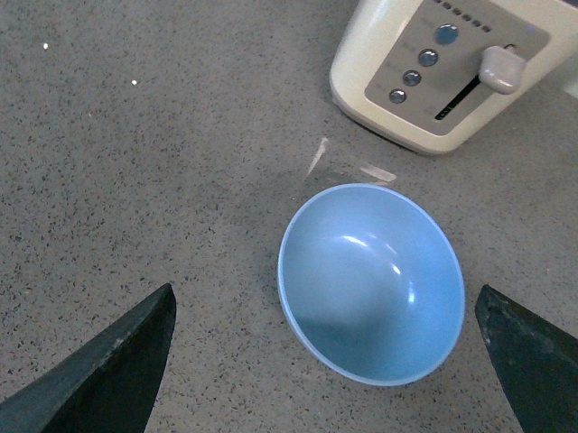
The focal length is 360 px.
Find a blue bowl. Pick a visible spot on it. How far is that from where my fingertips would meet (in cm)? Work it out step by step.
Where the fingertips would meet: pixel (320, 297), depth ≈ 10.2 cm
Blue bowl: pixel (372, 295), depth ≈ 29.0 cm
Forward = object depth − fingertip depth = 29.0 − 10.2 = 18.8 cm
Right of the fingertips ≈ 5.9 cm
Down from the fingertips ≈ 3.8 cm
Total distance = √(forward² + right² + down²) = √(18.8² + 5.9² + 3.8²) = 20.1 cm
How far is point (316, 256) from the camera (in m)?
0.287
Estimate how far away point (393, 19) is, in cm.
25.8
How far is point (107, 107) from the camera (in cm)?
30.0
